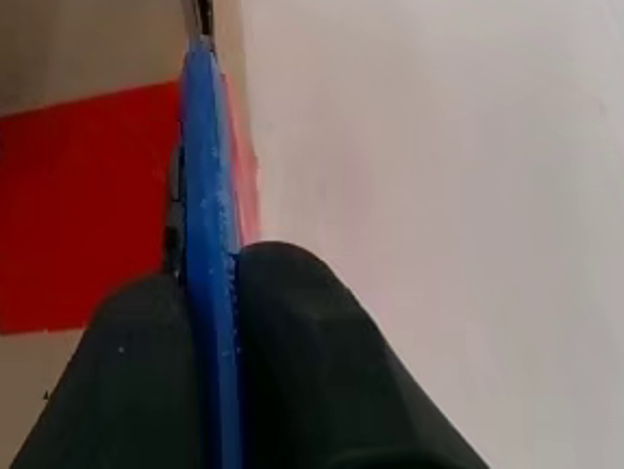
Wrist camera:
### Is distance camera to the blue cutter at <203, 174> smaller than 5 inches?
yes

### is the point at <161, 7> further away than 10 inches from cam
no

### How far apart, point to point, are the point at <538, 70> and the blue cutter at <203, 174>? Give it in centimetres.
15.4

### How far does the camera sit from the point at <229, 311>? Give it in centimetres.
7.9

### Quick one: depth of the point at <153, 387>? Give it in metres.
0.065

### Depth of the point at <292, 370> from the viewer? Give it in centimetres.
6.8

